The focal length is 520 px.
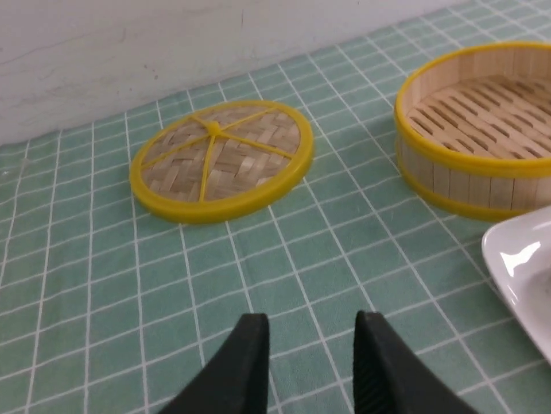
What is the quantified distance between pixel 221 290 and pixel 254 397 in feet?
1.271

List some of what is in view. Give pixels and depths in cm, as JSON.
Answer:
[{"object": "checked cloth", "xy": [62, 258], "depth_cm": 56.5}]

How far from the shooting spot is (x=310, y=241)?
1.681 ft

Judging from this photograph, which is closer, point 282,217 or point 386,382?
point 386,382

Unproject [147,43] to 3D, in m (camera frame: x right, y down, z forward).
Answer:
(-0.183, -0.232, 0.752)

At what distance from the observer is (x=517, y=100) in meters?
0.563

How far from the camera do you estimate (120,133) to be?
0.760m

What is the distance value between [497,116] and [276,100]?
313mm

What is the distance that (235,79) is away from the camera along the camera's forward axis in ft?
2.707

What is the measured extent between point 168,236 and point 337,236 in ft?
0.602

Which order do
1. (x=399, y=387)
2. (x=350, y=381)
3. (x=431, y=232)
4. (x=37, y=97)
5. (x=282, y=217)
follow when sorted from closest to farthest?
(x=399, y=387)
(x=350, y=381)
(x=431, y=232)
(x=282, y=217)
(x=37, y=97)

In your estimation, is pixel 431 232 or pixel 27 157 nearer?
pixel 431 232

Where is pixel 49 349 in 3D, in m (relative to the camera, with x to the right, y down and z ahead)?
(-0.201, 0.128, 0.470)

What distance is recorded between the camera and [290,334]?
43.2cm

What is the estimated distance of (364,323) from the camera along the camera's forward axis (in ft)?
0.370

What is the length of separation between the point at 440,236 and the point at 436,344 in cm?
12.0

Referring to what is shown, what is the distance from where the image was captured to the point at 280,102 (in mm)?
742

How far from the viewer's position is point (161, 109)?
2.603 feet
